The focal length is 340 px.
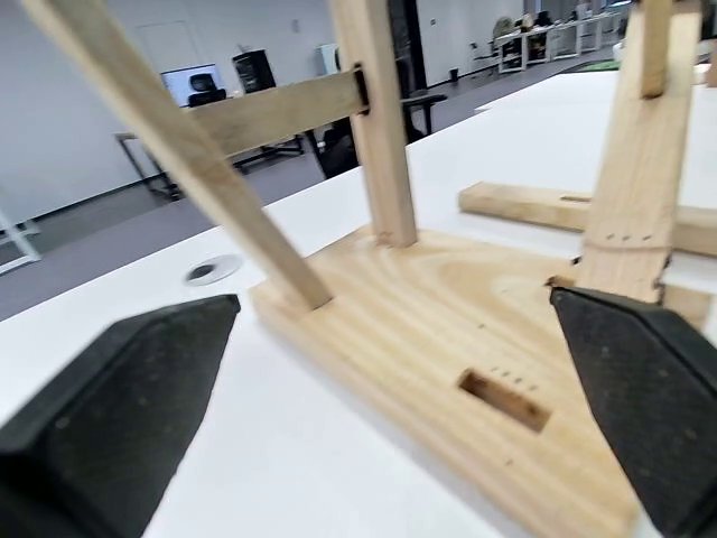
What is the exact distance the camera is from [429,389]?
0.158 meters

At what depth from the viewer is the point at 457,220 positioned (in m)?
0.363

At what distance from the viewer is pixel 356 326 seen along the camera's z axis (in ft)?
0.663

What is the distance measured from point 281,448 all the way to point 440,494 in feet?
0.283

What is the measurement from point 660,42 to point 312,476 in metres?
0.268

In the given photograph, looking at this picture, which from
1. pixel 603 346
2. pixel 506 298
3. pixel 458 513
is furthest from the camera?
pixel 506 298

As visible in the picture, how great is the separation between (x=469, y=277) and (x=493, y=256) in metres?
0.030

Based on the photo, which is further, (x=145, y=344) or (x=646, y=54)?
(x=646, y=54)

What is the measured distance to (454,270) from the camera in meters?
0.232

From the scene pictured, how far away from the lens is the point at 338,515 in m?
0.151

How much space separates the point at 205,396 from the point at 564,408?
0.438ft

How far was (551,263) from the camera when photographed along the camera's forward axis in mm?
220

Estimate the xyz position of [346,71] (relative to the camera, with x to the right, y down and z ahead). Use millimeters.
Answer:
(-19, -141, 223)

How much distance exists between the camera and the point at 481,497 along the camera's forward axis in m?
0.145

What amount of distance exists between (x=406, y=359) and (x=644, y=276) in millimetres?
113

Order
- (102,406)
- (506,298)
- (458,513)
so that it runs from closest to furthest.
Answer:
(102,406), (458,513), (506,298)

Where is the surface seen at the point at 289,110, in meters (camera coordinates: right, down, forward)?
(-0.049, -0.101, 0.195)

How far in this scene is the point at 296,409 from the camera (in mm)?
204

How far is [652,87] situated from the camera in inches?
6.66

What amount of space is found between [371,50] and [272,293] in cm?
17.0

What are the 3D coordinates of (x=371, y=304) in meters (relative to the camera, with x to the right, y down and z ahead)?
(-0.002, 0.011, 0.217)

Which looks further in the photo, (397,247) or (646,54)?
(397,247)

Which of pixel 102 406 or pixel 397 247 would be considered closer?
pixel 102 406
